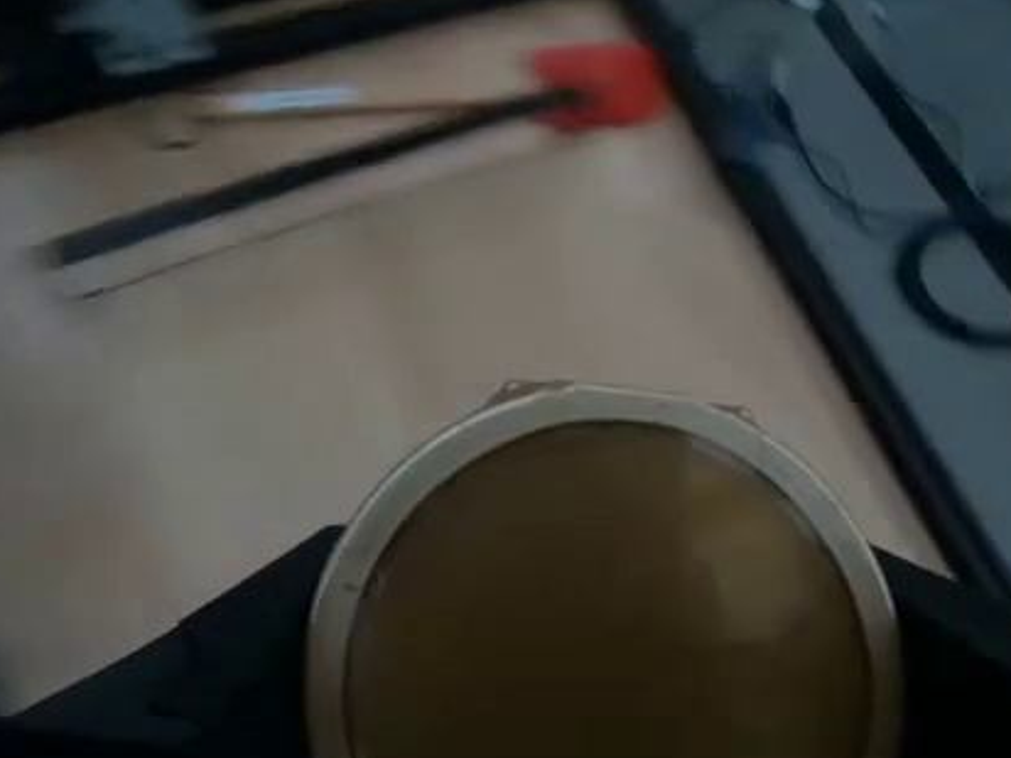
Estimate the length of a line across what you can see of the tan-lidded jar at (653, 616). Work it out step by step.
True size ~ 5.8 cm
Endpoints: (310, 616), (894, 616)
Size in pixels = 894 - 310 = 584 px
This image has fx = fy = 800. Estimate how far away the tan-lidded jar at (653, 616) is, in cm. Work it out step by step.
Depth = focal length * true size / size in pixels = 800 * 5.8 / 584 = 7.9 cm
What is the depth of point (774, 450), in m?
0.081
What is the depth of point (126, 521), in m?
0.411
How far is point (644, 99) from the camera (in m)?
0.531
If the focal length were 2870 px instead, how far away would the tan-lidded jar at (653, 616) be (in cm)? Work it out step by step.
Depth = focal length * true size / size in pixels = 2870 * 5.8 / 584 = 28.5 cm
